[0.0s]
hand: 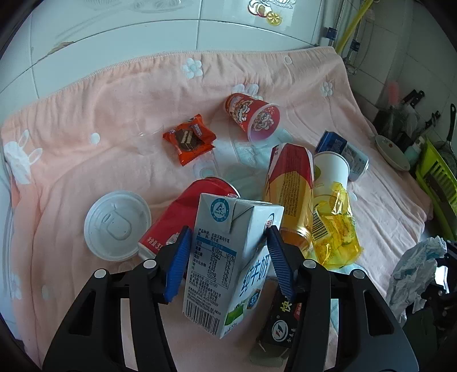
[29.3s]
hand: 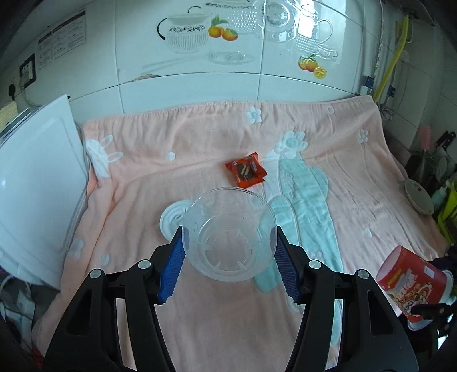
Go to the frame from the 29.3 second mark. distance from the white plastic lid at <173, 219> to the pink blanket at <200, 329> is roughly 195 mm
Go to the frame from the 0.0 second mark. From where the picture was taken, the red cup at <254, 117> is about 274 mm away.
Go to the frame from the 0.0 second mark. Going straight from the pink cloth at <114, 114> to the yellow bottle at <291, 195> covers 300 mm.
